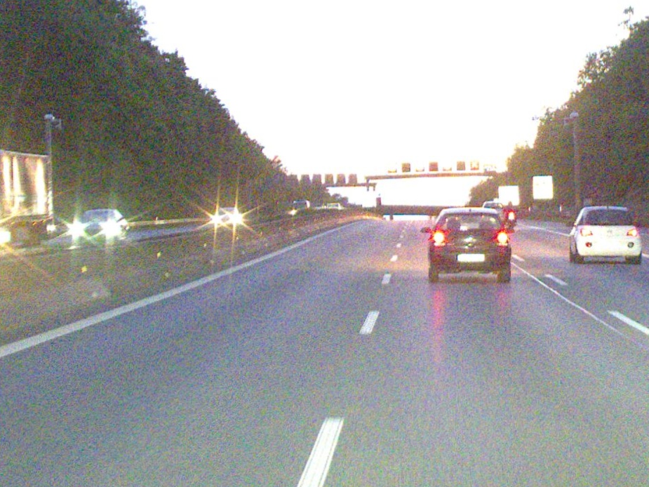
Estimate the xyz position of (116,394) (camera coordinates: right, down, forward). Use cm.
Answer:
(-164, 118, 1915)

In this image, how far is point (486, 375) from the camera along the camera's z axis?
2145cm

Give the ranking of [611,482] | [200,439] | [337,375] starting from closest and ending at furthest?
[611,482]
[200,439]
[337,375]

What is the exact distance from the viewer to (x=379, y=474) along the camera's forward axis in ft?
44.9

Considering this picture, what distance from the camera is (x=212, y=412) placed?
17633mm

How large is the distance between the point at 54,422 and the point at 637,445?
4.20 m

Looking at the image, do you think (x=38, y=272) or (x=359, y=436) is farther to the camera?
(x=38, y=272)

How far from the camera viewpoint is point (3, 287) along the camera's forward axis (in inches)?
1112

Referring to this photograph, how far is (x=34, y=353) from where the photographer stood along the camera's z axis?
79.5 ft

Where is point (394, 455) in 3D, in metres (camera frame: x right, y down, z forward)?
(0.43, 1.28, 14.67)

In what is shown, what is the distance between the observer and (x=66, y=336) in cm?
2728

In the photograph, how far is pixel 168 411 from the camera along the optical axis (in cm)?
1759

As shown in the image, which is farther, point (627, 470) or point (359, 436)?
point (359, 436)

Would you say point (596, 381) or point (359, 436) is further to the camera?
point (596, 381)

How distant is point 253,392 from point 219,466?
530 centimetres

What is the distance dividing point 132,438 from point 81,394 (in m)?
3.62

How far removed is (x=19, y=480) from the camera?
1331cm

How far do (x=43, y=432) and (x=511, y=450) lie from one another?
10.5 ft

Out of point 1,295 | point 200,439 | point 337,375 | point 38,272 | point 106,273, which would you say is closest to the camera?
point 200,439

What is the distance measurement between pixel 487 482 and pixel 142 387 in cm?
726

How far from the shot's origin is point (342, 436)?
15.7 metres

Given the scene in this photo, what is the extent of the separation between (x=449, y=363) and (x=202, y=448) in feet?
27.5

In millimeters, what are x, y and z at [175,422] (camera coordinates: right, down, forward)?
(-1039, 1237, 16846)
